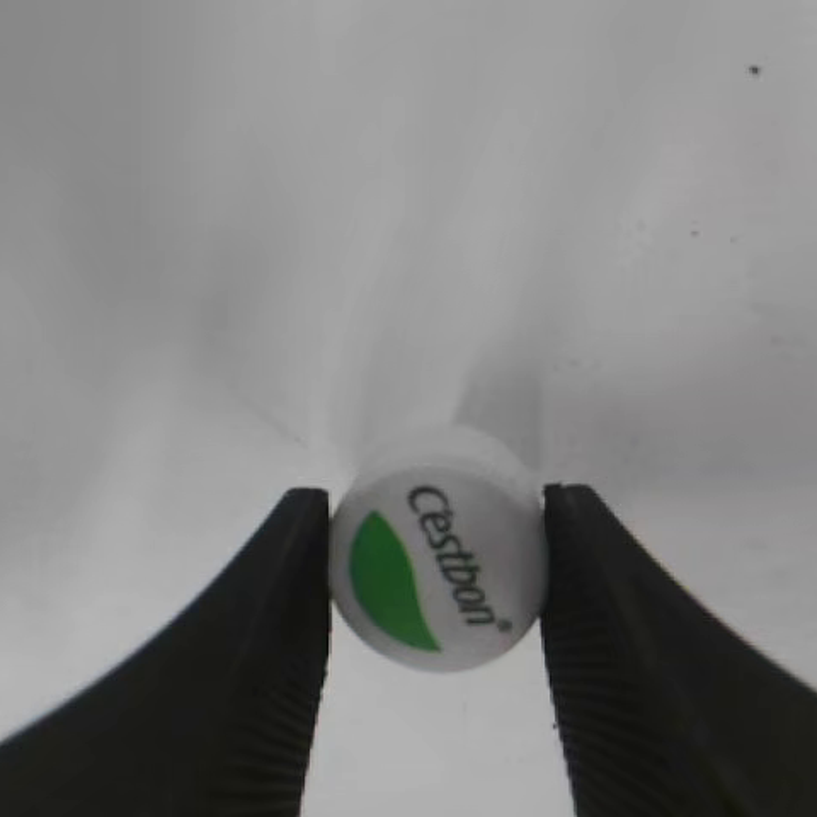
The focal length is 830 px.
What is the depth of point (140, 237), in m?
0.127
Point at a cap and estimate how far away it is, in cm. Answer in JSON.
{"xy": [434, 574], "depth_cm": 10.8}
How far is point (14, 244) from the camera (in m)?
0.129
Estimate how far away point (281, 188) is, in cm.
12.4
